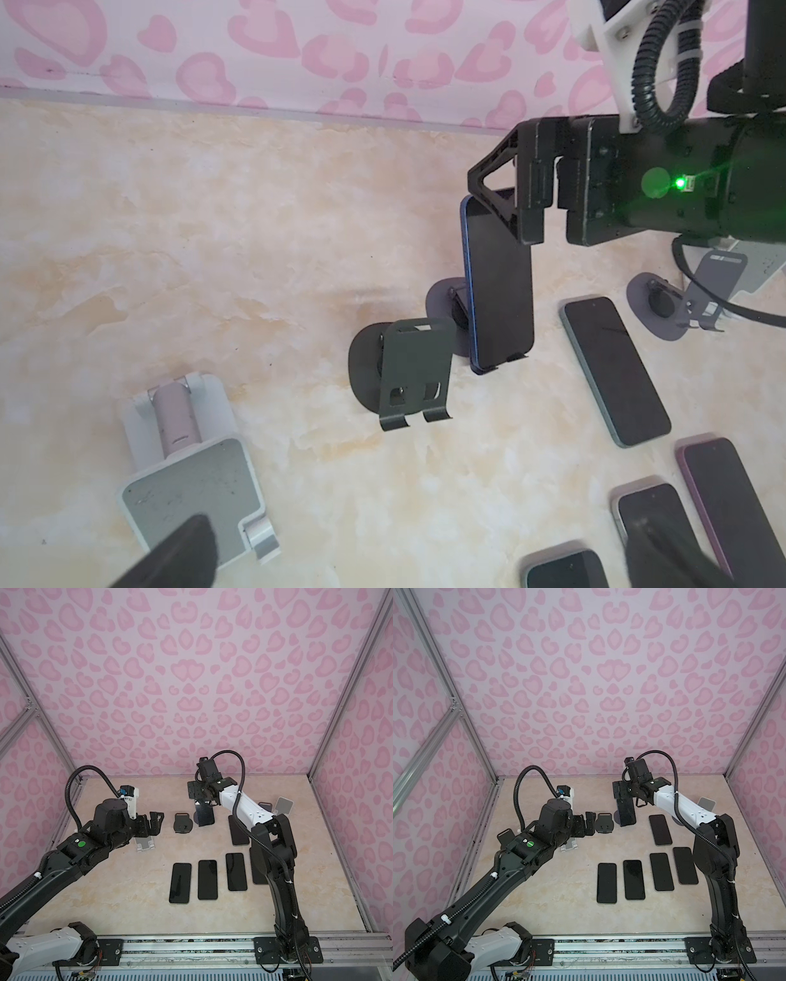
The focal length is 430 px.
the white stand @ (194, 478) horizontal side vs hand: left
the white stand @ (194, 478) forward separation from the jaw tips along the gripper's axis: 11.2 centimeters
